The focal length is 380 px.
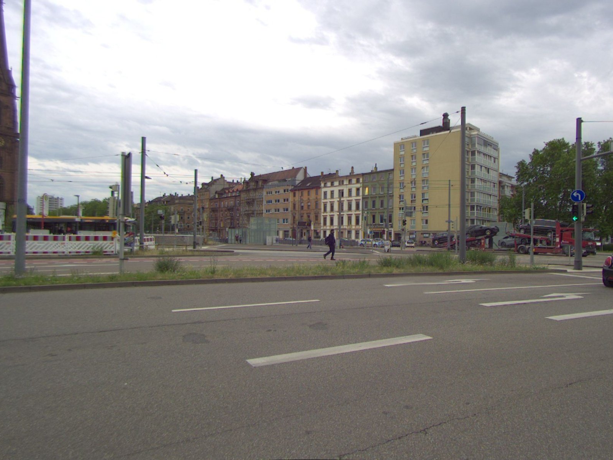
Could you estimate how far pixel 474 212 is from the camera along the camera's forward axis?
253 feet

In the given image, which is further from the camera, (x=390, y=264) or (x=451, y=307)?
(x=390, y=264)

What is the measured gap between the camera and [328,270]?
11985 mm

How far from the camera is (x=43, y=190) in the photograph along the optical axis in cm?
2359

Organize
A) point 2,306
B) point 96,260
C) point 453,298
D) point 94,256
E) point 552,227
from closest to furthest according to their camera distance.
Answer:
1. point 2,306
2. point 453,298
3. point 96,260
4. point 94,256
5. point 552,227

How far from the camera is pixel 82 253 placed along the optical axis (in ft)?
62.9

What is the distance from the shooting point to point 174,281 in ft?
31.1

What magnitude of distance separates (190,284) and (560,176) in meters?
73.4

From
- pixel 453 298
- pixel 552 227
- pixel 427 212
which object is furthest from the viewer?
pixel 427 212

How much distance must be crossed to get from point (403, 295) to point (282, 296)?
9.10 ft

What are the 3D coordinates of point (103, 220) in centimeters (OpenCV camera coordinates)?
(-2133, -89, 3998)

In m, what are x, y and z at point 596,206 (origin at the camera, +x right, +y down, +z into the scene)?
(55.97, -4.41, 71.83)

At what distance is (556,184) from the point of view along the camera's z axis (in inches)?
2677

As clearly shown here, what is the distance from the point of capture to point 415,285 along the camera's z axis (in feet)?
33.4

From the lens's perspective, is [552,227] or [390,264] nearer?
[390,264]

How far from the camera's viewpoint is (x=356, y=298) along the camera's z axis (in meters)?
7.96

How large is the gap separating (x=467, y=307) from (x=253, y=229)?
54355 mm

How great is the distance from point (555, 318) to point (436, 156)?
76512mm

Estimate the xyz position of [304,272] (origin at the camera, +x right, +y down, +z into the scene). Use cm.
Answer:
(-5, 125, 1161)

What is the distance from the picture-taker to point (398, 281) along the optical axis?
10.9 metres

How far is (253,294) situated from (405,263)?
9.93 meters

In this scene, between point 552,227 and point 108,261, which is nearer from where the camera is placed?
point 108,261

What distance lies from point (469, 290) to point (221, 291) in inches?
244
